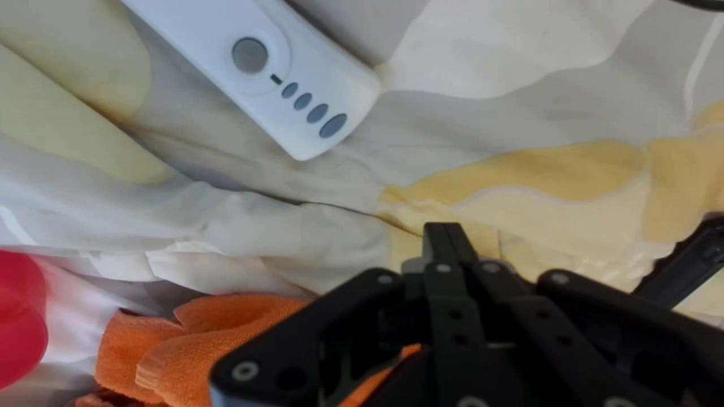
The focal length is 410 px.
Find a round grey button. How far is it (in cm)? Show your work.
Location: (249, 55)
Edges: (239, 70), (259, 40)
Size in the image = √((259 - 239)² + (70 - 40)²) = 36 px
Actual size ≈ 1.5 cm
Depth = focal length × actual size / size in the image = 410 × 1.5 / 36 = 17.1 cm
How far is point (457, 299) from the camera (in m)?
0.103
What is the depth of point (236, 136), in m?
0.218
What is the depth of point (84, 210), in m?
0.185
